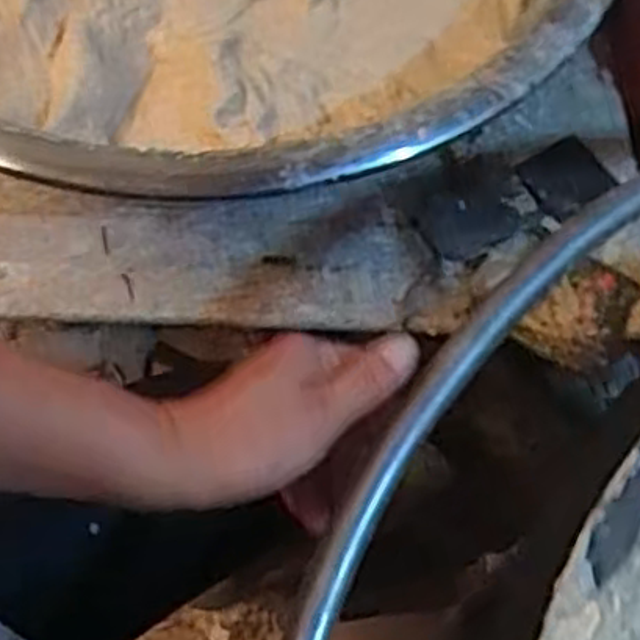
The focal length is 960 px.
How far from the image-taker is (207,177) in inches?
20.38

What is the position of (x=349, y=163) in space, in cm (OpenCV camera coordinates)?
(1.6, -8.8, 52.8)

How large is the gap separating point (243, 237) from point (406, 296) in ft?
0.41

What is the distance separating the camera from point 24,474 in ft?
1.33

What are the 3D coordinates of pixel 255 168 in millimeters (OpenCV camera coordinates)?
(-36, -84, 521)

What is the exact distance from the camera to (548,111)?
30.22 inches

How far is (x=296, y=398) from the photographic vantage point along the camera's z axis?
1.415 ft

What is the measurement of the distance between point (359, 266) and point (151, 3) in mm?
240

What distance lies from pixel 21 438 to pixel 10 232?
332 mm

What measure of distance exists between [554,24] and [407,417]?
27.3cm

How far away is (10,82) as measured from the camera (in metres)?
0.61

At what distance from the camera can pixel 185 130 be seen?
1.987ft

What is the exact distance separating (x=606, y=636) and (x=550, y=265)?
169 mm

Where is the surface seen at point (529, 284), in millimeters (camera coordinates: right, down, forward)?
(102, -20, 485)

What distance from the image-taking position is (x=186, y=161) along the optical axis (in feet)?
1.69

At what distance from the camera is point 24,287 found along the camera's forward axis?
2.184ft

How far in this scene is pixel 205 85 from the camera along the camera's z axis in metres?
0.62

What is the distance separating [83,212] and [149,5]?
158mm
